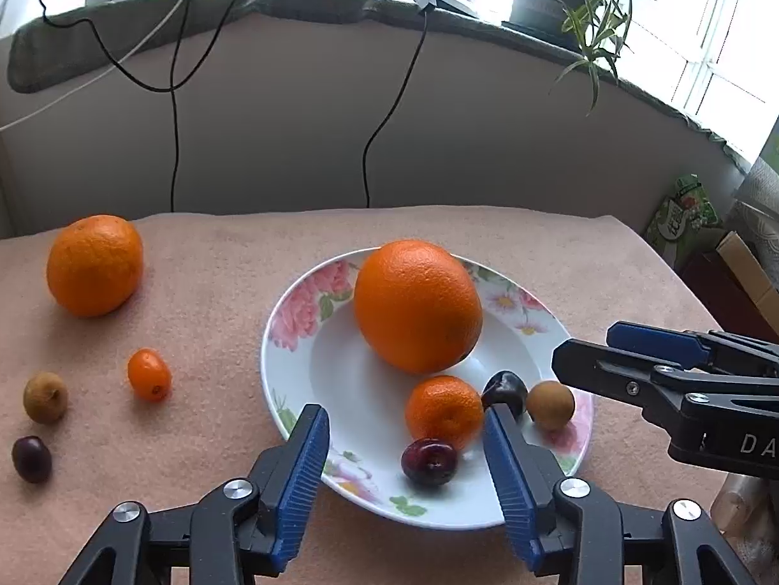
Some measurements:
Query: Choose which is wider in reality, the large orange located at (415, 298) or the dark cherry located at (429, 460).
Result: The large orange.
Query: The small orange fruit located at (444, 405) is the goal: which vertical direction on screen gets the large orange located at (415, 298) there?
Result: Down.
Query: Someone wants to drag the small orange fruit located at (444, 405) to the flowered plate located at (316, 356). Do they drag it right or left in the picture?
Result: Left.
Query: Vertically in the image, from the dark cherry located at (429, 460) to the large orange located at (415, 298): up or down?
Result: Up.
Query: To place the flowered plate located at (316, 356) at the dark cherry located at (429, 460), would a person move it down or up in the picture?
Result: Down.
